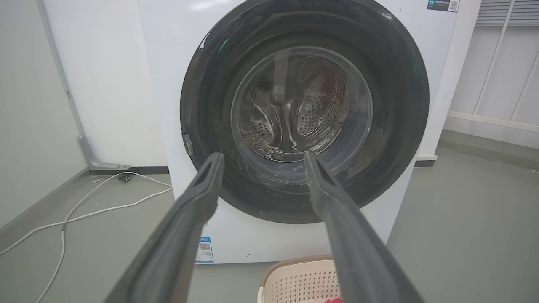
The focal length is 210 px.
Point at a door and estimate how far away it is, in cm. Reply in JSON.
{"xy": [400, 84], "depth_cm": 38.7}
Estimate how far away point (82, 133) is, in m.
1.036
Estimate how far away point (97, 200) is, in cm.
96.0
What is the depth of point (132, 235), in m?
0.774
